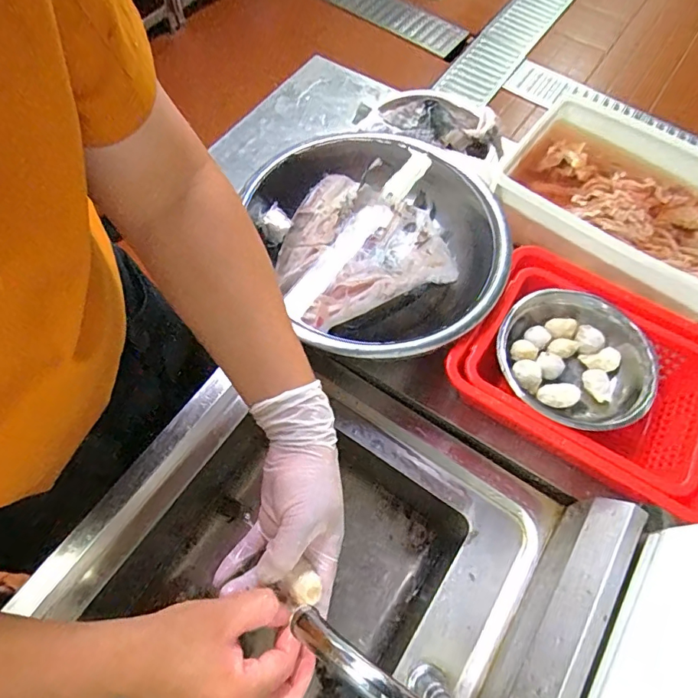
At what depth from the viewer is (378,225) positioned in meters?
0.659

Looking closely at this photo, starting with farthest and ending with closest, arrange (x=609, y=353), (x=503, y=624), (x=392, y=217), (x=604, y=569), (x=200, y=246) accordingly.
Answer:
1. (x=392, y=217)
2. (x=609, y=353)
3. (x=503, y=624)
4. (x=604, y=569)
5. (x=200, y=246)

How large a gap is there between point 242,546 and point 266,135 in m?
0.678

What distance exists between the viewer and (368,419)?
0.624m

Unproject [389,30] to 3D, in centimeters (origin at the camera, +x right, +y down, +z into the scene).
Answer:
(18.9, -150.3, 227.0)

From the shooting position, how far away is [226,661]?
1.125 feet

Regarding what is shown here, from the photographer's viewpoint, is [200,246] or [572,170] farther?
[572,170]

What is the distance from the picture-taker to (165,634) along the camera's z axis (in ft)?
1.134

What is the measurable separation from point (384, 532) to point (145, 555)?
1.105ft

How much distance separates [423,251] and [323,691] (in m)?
0.580

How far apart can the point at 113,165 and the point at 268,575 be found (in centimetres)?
33.7

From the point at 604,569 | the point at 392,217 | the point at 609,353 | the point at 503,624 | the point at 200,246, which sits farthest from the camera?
the point at 392,217

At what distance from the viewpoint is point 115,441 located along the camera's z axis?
615 mm

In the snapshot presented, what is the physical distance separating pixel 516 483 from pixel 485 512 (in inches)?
2.11

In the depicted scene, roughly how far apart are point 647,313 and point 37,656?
2.213ft

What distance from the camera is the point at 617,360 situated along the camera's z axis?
591 millimetres

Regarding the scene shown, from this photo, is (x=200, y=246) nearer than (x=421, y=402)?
Yes

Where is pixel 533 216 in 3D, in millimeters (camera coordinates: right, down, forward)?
(255, -182, 665)

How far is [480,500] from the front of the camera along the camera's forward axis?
1.937ft

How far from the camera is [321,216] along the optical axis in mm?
639

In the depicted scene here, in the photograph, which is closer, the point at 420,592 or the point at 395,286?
the point at 395,286

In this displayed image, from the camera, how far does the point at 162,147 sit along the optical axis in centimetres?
34.6

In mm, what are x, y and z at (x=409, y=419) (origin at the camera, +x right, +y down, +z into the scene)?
(78, 92, 624)
